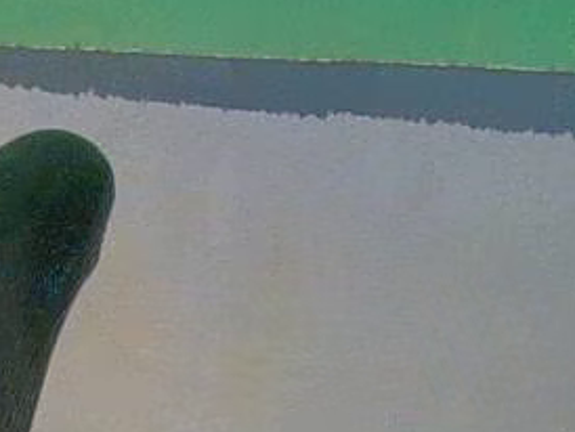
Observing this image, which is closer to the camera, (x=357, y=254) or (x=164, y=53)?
(x=164, y=53)

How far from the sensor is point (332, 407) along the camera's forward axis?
15.37 inches

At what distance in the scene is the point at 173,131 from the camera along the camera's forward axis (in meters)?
0.256

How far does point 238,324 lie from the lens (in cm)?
33.7

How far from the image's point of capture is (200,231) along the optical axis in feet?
0.962

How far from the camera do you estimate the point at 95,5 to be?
0.216 m

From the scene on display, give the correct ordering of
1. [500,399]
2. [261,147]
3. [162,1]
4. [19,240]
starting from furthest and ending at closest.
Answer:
[500,399] > [261,147] > [162,1] > [19,240]

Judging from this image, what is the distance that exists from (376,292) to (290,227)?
0.050 meters

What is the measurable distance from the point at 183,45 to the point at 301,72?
0.113 ft

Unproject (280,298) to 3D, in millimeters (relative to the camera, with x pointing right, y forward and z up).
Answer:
(-3, 324, -30)

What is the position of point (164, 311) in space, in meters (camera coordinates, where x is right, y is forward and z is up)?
(-0.046, 0.329, -0.035)

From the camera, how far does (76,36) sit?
8.82 inches

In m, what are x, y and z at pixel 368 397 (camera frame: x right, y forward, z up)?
(0.035, 0.383, -0.078)

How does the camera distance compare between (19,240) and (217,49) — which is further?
(217,49)

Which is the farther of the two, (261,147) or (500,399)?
(500,399)

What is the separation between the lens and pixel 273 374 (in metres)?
0.367

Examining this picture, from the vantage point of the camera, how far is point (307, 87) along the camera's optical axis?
0.796 feet

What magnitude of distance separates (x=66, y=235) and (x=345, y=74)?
0.524 feet

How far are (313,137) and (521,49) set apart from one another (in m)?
0.067

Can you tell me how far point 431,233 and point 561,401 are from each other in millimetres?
138

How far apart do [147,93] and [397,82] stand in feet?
0.236

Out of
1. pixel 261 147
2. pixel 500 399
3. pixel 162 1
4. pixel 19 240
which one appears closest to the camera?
pixel 19 240

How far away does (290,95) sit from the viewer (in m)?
0.246
